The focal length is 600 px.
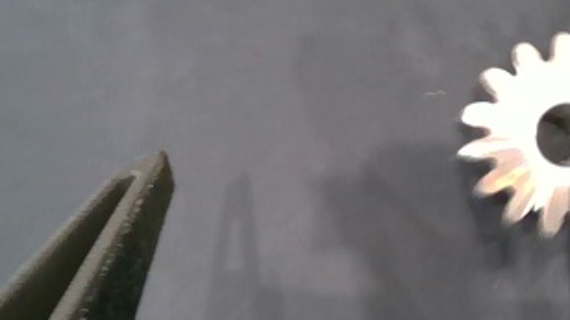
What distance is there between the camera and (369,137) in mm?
184

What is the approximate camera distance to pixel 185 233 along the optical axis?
0.638 feet

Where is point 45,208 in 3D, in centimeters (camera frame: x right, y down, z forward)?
(-7.7, 1.6, 20.3)

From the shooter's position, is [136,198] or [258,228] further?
[258,228]

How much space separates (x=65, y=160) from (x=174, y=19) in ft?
0.188

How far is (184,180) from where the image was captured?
0.639 ft

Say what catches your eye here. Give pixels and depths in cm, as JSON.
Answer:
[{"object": "larger gear", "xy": [563, 135], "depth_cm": 17.3}]

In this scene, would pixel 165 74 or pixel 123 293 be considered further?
pixel 165 74

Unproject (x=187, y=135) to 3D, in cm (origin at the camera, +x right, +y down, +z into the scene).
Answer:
(-3.0, -0.7, 19.5)

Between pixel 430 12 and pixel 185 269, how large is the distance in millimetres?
110

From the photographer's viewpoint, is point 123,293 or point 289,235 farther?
point 289,235

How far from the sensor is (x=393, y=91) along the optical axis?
0.183 metres

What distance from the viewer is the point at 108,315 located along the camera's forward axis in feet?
0.310

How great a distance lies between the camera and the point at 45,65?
0.203 metres

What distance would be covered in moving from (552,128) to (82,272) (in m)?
0.139

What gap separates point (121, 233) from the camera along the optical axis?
0.335 ft

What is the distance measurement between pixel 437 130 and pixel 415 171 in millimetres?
14

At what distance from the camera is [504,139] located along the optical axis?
0.167 m
